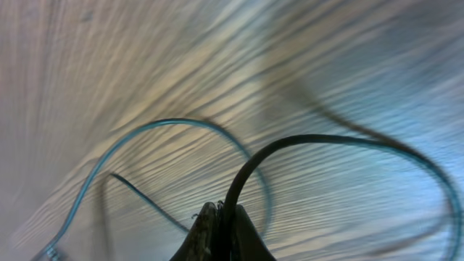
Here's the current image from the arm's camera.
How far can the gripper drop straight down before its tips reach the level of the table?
71 mm.
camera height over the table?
128 mm.
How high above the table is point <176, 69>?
0 mm.
